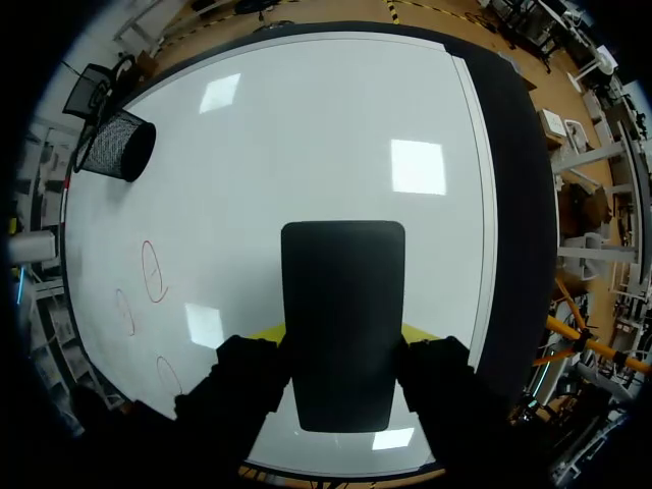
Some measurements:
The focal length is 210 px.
the point at column 246, row 254 depth estimate (inches): 6.5
sensor-to-eraser seen at column 344, row 305 distance (inches): 3.3
est. distance the point at column 373, row 182 to the point at column 442, row 292 (inches): 4.2
the point at column 192, row 386 camera distance (inches): 6.9
the point at column 442, row 292 depth from viewpoint (inches): 6.3
range to the point at column 519, row 240 (inches): 6.2
3D dist the eraser seen at column 344, row 305 to the point at column 246, row 254 (inches): 4.5
the point at column 373, row 182 z distance from camera (inches): 6.3
